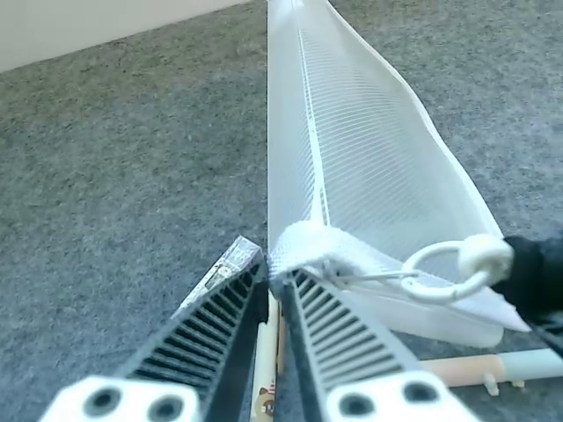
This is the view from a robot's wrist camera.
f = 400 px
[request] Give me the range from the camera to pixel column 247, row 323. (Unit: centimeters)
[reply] Around 10.9 cm.
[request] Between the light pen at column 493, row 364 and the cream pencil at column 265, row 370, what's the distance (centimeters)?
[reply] Roughly 11.1 cm in a straight line.
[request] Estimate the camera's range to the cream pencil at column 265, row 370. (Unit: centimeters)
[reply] Approximately 20.4 cm.
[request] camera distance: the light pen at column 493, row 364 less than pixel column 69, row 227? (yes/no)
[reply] Yes
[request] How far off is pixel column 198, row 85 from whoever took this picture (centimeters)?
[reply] Looks like 35.8 cm.
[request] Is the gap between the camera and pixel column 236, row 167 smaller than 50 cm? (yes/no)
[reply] Yes
